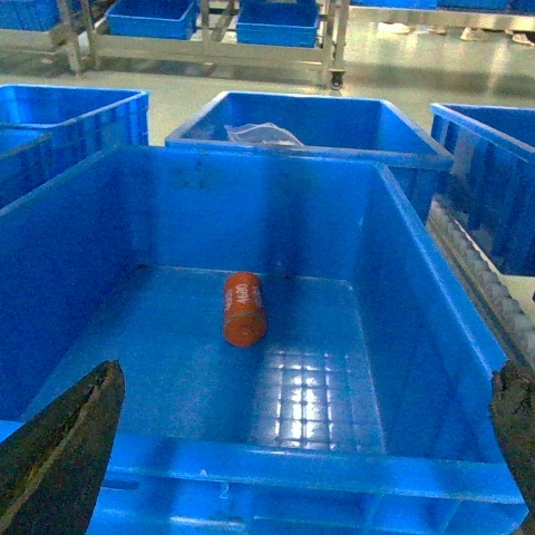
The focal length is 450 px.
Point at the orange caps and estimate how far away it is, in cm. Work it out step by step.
Position in the image: (243, 309)
Opposite edges: (224, 309), (264, 309)
Apparent size = 264 - 224 = 40 px
Actual size ≈ 4.2 cm
Distance = focal length × actual size / apparent size = 450 × 4.2 / 40 = 47.2 cm
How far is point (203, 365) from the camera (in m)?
0.441
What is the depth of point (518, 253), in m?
0.594
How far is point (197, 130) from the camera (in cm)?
65.5
